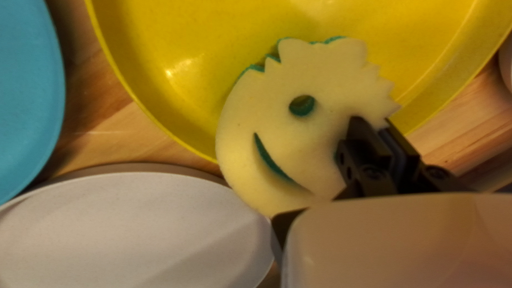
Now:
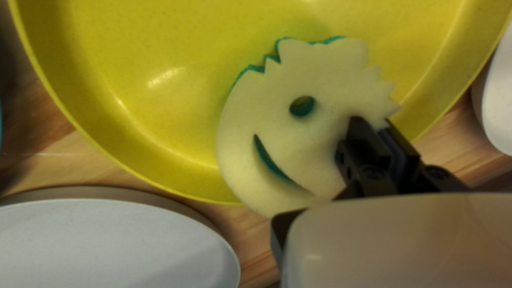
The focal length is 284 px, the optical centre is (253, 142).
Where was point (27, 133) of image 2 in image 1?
[79, 112]
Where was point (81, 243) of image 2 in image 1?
[126, 221]
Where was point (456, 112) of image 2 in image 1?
[483, 76]
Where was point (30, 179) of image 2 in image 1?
[81, 158]
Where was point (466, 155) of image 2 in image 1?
[491, 121]
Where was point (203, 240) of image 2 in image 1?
[239, 215]
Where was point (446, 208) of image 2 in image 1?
on the gripper
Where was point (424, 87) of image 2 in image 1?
[455, 50]
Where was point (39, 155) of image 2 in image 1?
[90, 134]
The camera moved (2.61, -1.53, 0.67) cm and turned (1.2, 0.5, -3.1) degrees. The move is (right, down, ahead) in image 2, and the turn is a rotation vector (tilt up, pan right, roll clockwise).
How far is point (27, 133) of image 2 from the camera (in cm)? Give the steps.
Same point in image 1: (79, 112)
Lens distortion: small
With the camera's turn undone = (79, 112) rotated by (-1.2, -0.5, 3.1) degrees = (78, 108)
Parallax in x = 78 − 27 = 51 px
Pixels from centre = 78 − 253 = -175 px
Depth = (focal length × move right − pixels from centre × move ahead) ÷ parallax = (284 × 2.61 − (-175) × 0.67) ÷ 51 = (741.24 − (-117.25)) ÷ 51 = 858.49 ÷ 51 = 16.8 cm
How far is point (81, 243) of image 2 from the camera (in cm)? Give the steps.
Same point in image 1: (126, 221)
Lens distortion: small
With the camera's turn undone = (126, 221) rotated by (-1.2, -0.5, 3.1) degrees = (118, 221)
Parallax in x = 118 − 81 = 37 px
Pixels from centre = 118 − 253 = -135 px
Depth = (focal length × move right − pixels from centre × move ahead) ÷ parallax = (284 × 2.61 − (-135) × 0.67) ÷ 37 = (741.24 − (-90.45)) ÷ 37 = 831.69 ÷ 37 = 22.5 cm
